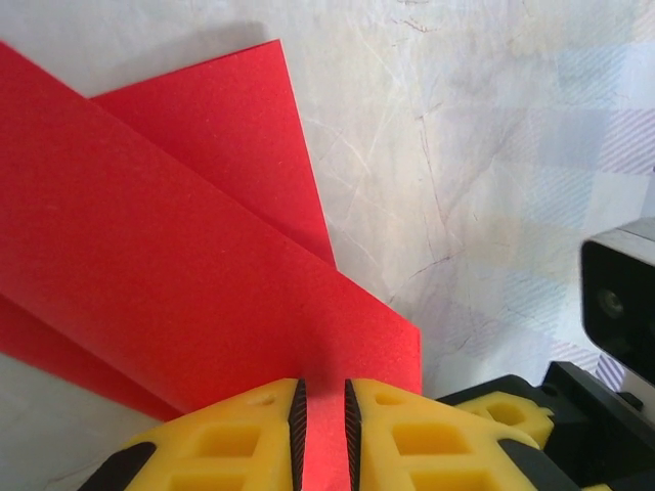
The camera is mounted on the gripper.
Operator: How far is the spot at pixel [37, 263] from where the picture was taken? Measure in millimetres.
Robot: 60
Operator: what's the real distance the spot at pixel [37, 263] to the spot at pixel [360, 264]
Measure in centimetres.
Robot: 7.9
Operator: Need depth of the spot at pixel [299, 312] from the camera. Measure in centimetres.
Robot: 9.3
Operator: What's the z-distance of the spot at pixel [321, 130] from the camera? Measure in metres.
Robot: 0.095
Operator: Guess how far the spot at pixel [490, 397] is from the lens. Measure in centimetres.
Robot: 14.4
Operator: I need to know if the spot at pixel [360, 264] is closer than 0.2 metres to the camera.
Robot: yes
